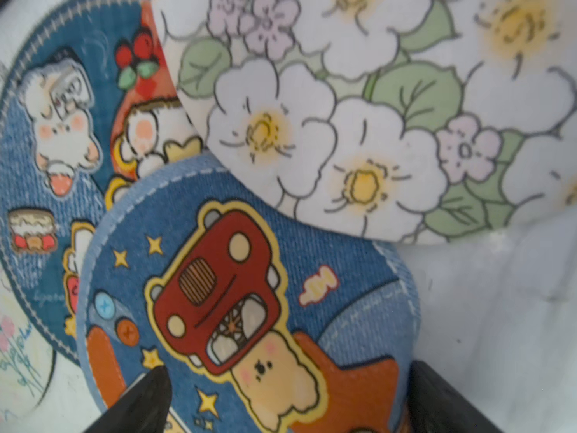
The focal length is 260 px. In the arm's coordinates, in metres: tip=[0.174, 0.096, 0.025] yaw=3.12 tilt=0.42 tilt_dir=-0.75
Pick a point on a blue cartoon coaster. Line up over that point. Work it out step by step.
Blue cartoon coaster: at (273, 310)
Where the gripper would land: (287, 379)
Gap right in the picture ≈ -0.005 m
Gap up in the picture ≈ 0.023 m
Picture right, in the arm's axes = (cos(yaw), sin(yaw)) = (cos(3.12), sin(3.12)) = (-1.000, 0.022)
Picture up, in the arm's axes = (-sin(yaw), cos(yaw)) = (-0.022, -1.000)
Move = gap right × picture right + gap up × picture up = -0.005 × (-1.000, 0.022) + 0.023 × (-0.022, -1.000) = (0.004, -0.023) m
New position = tip + move = (0.174, 0.096) + (0.004, -0.023) = (0.178, 0.073) m
Distance to move = √(0.004² + (-0.023)²) = 0.023 m
Lined up before the move (within 0.02 m)? 0.023 ≥ 0.02, so no
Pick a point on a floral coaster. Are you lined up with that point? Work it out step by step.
Floral coaster: at (406, 120)
Where the gripper would land: (287, 379)
Gap right in the picture ≈ 0.034 m
Gap up in the picture ≈ 0.084 m
Picture right, in the arm's axes = (cos(yaw), sin(yaw)) = (cos(3.12), sin(3.12)) = (-1.000, 0.022)
Picture up, in the arm's axes = (-sin(yaw), cos(yaw)) = (-0.022, -1.000)
Move = gap right × picture right + gap up × picture up = 0.034 × (-1.000, 0.022) + 0.084 × (-0.022, -1.000) = (-0.036, -0.083) m
New position = tip + move = (0.174, 0.096) + (-0.036, -0.083) = (0.138, 0.013) m
Distance to move = √((-0.036)² + (-0.083)²) = 0.090 m
Lined up (within 0.02 m)? 0.090 ≥ 0.02, so no
